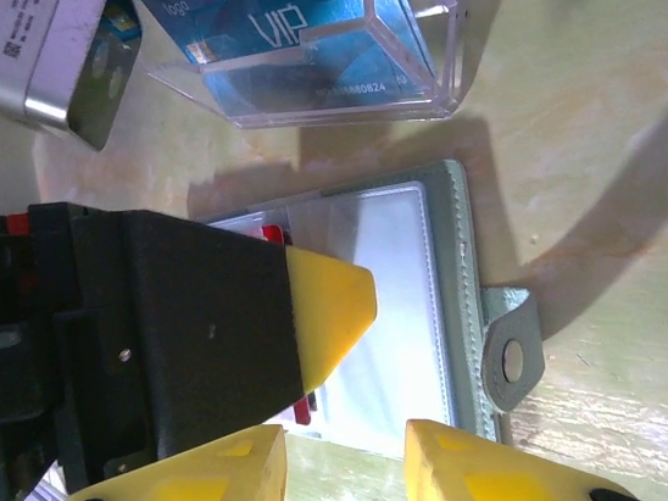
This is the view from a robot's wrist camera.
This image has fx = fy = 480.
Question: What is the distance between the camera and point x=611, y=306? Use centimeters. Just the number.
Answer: 12.7

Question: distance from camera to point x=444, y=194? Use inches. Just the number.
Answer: 6.0

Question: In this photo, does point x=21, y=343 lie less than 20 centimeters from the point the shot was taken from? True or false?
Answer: True

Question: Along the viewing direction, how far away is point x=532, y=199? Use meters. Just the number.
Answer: 0.137

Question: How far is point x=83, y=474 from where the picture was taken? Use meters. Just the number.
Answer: 0.101

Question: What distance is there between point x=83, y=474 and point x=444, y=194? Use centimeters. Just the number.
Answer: 12.2

